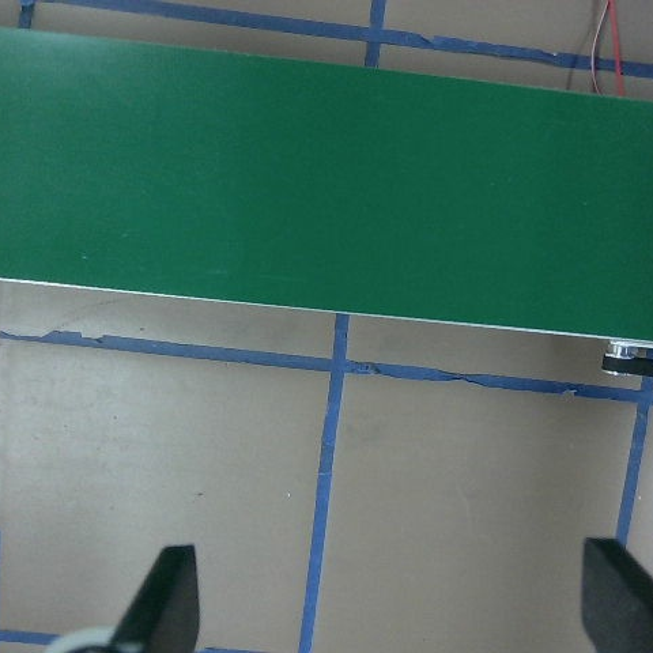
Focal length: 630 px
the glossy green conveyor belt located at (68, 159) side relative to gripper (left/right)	left
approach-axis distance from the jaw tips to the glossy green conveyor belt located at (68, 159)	234 mm
